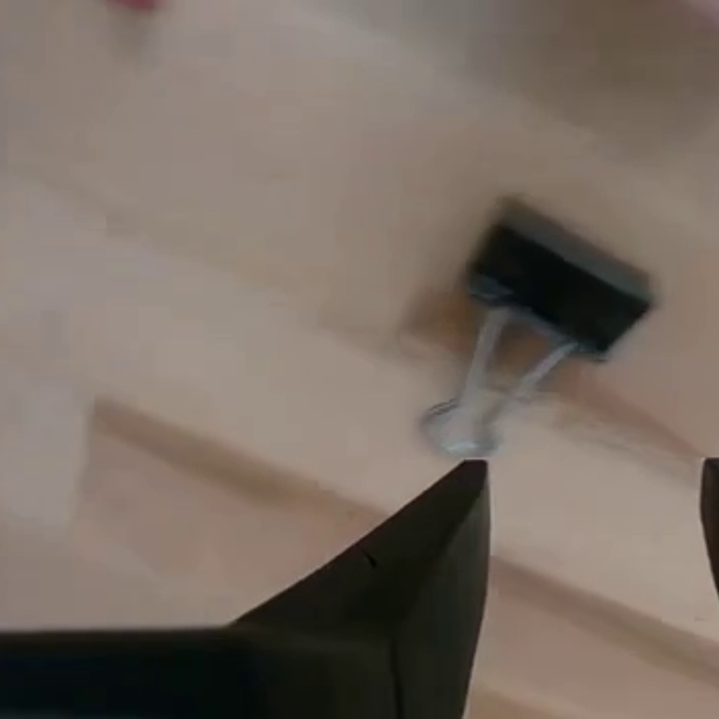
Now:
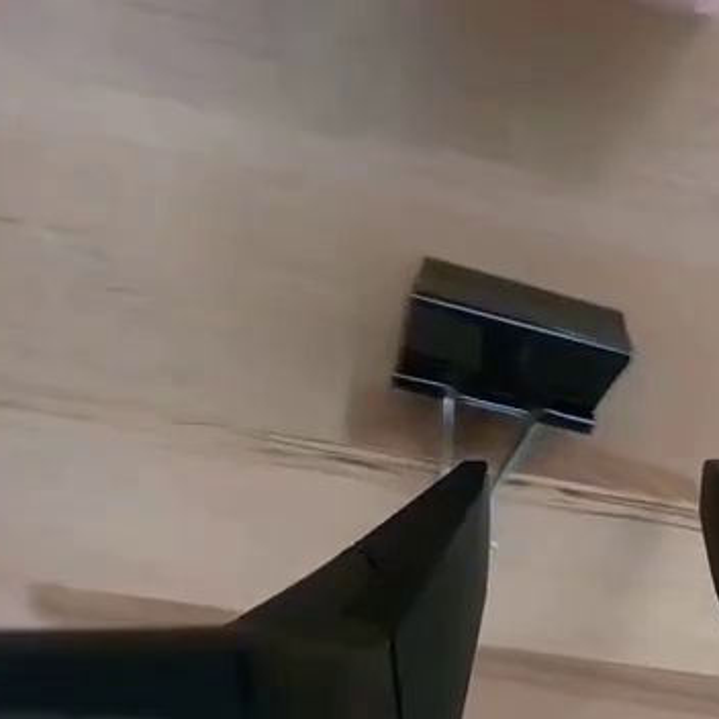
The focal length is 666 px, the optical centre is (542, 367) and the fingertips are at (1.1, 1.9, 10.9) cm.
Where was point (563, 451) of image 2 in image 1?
[573, 376]
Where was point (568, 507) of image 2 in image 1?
[564, 428]
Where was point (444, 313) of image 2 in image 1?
[516, 244]
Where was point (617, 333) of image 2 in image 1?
[642, 290]
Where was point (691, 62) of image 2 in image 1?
out of view
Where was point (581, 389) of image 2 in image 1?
[603, 328]
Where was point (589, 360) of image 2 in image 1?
[616, 306]
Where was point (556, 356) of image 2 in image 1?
[593, 297]
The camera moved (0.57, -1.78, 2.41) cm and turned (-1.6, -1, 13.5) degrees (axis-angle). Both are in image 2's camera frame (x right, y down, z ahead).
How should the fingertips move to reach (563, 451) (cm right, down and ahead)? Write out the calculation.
Same point in image 1: (573, 376)
Lens distortion: small
Corrected for the turn = (573, 376) rotated by (1.6, 1, -13.5) degrees = (584, 349)
Parallax in y = 349 - 451 = -102 px
Pixels from centre = 349 - 367 = -18 px
Depth = (focal length × move down - pixels from centre × move ahead) / parallax = (666 × (-1.78) - (-18) × 2.41) / (-102) = (-1185.48 - (-43.38)) / (-102) = -1142.1 / (-102) = 11.2 cm
Right of the camera = (x - centre x) × depth / focal length = (563 - 542) × 11.2 / 666 = 0.4 cm
Down from the camera = (y - centre y) × depth / focal length = (451 - 367) × 11.2 / 666 = 1.4 cm
Offset = (right, down, depth) - fingertips = (0.4, 1.4, 11.2) - (1.1, 1.9, 10.9) = (-0.7, -0.5, 0.3) cm
Would closing now pinch that exact spot? maybe
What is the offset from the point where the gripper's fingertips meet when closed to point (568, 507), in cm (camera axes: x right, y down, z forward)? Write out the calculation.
Same point in image 1: (564, 428)
Lens distortion: small
Corrected for the turn = (564, 428) rotated by (1.6, 1, -13.5) degrees = (587, 401)
Parallax in y = 401 - 507 = -106 px
Pixels from centre = 401 - 367 = 34 px
Depth = (focal length × move down - pixels from centre × move ahead) / parallax = (666 × (-1.78) - 34 × 2.41) / (-106) = (-1185.48 - 81.94) / (-106) = -1267.42 / (-106) = 12.0 cm
Right of the camera = (x - centre x) × depth / focal length = (568 - 542) × 12.0 / 666 = 0.5 cm
Down from the camera = (y - centre y) × depth / focal length = (507 - 367) × 12.0 / 666 = 2.5 cm
Offset = (right, down, depth) - fingertips = (0.5, 2.5, 12.0) - (1.1, 1.9, 10.9) = (-0.6, 0.6, 1.1) cm
Would closing now pinch that exact spot? maybe
